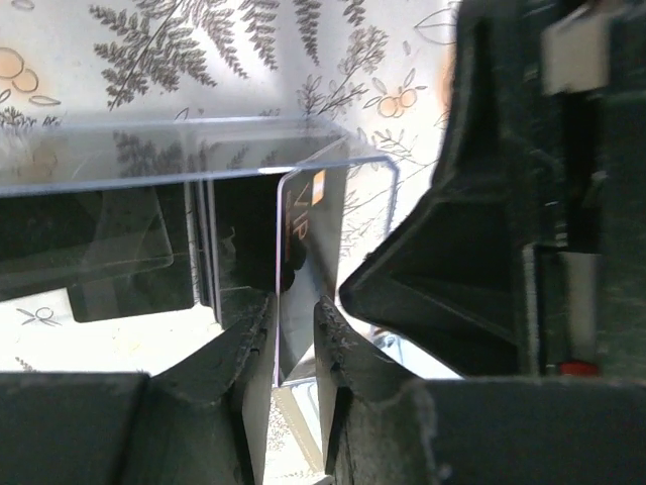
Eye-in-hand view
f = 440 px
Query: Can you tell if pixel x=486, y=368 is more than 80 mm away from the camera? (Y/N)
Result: Y
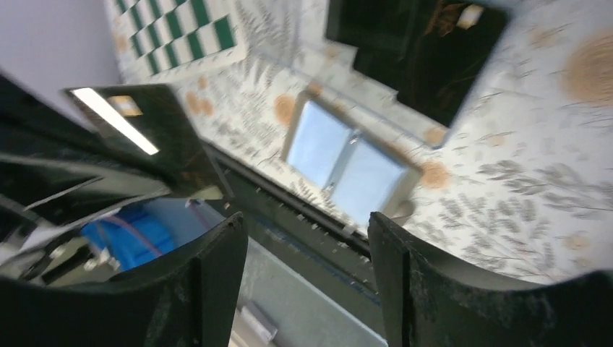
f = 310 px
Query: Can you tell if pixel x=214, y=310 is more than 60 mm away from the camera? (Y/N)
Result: Y
